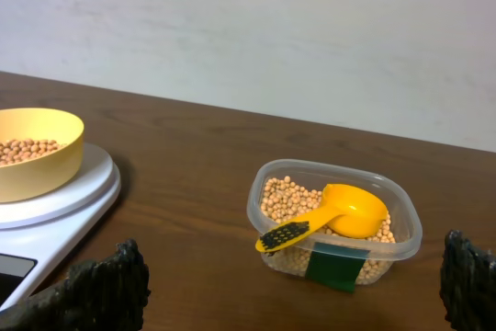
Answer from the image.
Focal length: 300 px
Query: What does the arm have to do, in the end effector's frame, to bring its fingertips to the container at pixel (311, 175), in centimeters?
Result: Shift 3 centimetres right, 8 centimetres down and 23 centimetres forward.
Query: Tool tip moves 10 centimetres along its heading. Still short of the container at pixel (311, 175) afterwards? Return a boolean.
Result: true
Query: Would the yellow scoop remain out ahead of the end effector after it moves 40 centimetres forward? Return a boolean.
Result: false
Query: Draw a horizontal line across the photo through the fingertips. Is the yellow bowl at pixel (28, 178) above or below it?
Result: In the photo, the yellow bowl at pixel (28, 178) is above the fingertips.
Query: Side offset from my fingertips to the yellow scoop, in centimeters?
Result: 6 centimetres right.
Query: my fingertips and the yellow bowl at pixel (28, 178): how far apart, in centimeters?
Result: The yellow bowl is 27 centimetres away.
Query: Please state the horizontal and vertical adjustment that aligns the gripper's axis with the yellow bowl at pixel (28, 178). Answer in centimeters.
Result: Shift 22 centimetres left and 4 centimetres down.
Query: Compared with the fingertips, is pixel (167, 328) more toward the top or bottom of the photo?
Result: Pixel (167, 328) is nearer the bottom of the photo than the fingertips.
